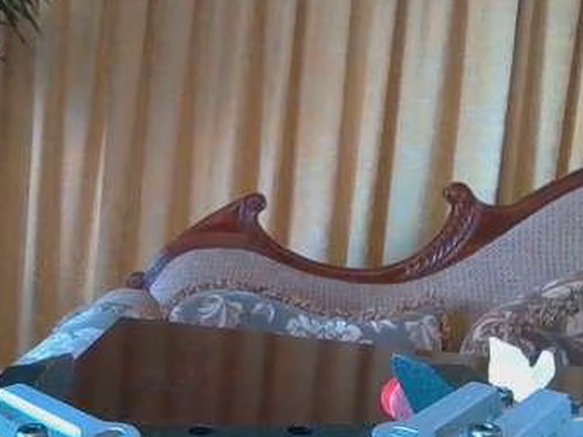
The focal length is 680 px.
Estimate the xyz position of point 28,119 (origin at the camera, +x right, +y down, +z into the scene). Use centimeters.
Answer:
(-98.1, -37.0, 242.1)

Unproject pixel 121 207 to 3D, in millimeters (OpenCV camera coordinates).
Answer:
(-637, -42, 2474)

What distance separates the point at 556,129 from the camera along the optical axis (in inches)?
97.88

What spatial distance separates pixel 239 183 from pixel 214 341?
1.747 m

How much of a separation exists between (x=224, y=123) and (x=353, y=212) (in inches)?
22.11

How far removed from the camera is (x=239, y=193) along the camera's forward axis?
2.409m

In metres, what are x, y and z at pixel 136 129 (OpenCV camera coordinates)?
(-0.571, -0.327, 2.442)

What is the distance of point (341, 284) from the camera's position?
74.88 inches

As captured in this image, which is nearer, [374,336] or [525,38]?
[374,336]

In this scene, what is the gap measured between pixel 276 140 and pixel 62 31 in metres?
0.882

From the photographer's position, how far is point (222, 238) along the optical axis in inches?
75.19

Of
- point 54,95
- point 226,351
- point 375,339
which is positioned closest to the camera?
point 226,351

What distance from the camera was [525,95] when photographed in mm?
2482

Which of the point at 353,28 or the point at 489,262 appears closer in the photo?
the point at 489,262

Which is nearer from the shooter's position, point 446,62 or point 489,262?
point 489,262

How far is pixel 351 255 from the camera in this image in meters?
2.478

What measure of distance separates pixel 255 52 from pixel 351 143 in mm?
473

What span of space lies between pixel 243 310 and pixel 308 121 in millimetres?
978

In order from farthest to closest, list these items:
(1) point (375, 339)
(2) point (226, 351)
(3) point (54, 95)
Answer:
(3) point (54, 95), (1) point (375, 339), (2) point (226, 351)

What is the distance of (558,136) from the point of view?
2492 mm

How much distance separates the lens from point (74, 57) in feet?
7.905

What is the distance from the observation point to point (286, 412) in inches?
22.00

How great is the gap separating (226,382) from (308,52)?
1960 millimetres
